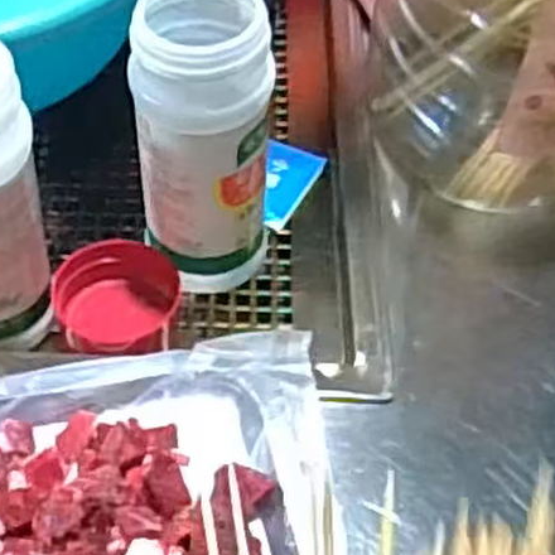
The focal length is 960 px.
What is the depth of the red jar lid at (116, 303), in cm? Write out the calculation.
Opposite edges: (51, 296), (182, 296)
Actual size ≈ 6.8 cm
Size in the image = 182 − 51 = 131 px
Depth = focal length × actual size / size in the image = 960 × 6.8 / 131 = 49.8 cm
